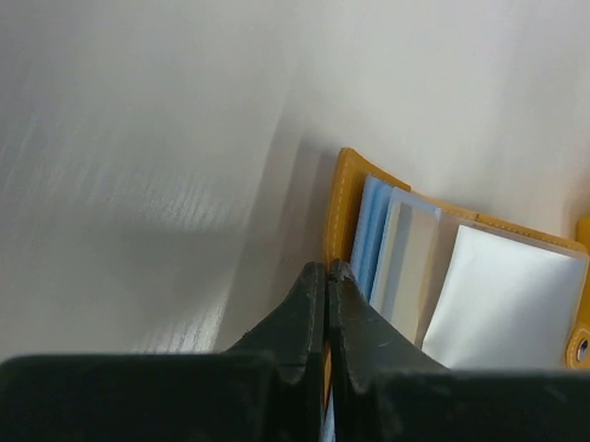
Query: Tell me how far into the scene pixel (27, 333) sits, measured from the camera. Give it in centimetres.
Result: 12.8 centimetres.
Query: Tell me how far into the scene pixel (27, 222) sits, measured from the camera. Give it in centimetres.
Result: 12.4 centimetres.
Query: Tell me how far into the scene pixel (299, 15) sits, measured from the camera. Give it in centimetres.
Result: 16.1 centimetres.
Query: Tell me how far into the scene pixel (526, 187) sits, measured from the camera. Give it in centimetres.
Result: 25.9 centimetres.
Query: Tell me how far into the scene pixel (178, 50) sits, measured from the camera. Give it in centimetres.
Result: 14.0 centimetres.
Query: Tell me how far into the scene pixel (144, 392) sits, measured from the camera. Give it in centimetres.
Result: 3.4 centimetres.
